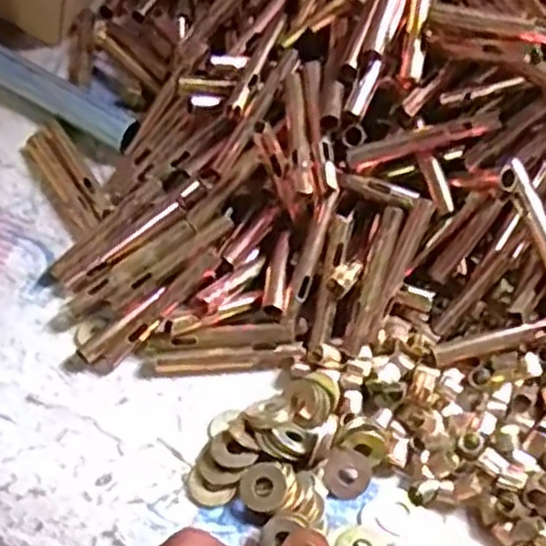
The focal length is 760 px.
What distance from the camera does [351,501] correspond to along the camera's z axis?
0.38m

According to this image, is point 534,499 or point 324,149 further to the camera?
point 324,149

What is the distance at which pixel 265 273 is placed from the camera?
43.8 centimetres

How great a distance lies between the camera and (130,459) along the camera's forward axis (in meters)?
0.39

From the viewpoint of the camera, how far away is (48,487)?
1.226ft

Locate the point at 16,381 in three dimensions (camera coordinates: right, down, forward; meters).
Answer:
(-0.142, 0.061, 0.411)

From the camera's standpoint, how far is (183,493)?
1.243 ft

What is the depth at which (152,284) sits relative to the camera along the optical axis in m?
0.43

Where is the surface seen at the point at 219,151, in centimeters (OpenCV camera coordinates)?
(-3.2, -7.0, 46.3)

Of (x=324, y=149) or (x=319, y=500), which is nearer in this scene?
(x=319, y=500)

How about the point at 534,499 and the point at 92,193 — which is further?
the point at 92,193

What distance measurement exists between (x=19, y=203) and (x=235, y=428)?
0.20m

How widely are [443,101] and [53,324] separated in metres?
0.26

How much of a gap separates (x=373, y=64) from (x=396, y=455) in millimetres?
215

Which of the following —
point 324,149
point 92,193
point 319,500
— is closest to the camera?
point 319,500

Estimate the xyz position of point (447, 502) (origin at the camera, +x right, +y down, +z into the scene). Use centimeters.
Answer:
(9.0, 11.9, 38.2)

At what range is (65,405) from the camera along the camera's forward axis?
1.327 ft

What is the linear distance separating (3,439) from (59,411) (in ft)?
0.11

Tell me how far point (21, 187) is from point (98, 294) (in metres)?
0.10

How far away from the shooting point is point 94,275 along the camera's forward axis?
44.0 cm

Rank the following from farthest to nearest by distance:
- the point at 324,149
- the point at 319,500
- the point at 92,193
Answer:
1. the point at 92,193
2. the point at 324,149
3. the point at 319,500

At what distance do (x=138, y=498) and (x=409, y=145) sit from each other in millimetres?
240

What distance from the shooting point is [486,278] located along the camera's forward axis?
434 mm
